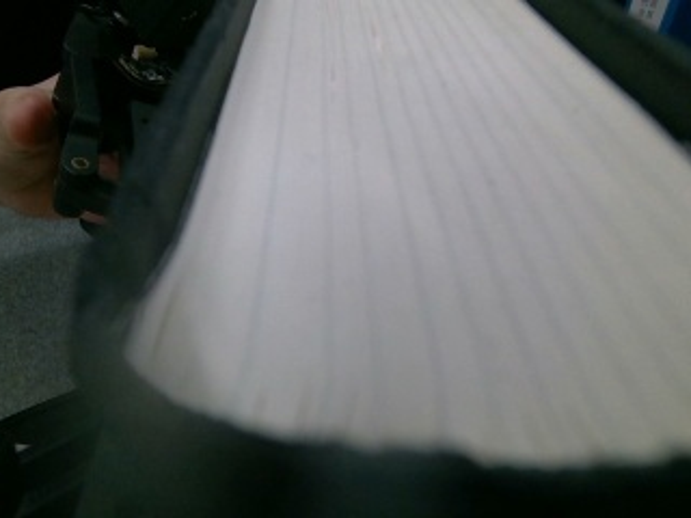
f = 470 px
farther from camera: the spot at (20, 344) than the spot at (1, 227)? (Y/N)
N
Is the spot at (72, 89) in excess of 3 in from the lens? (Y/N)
Y
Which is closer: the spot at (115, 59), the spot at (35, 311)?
The spot at (115, 59)
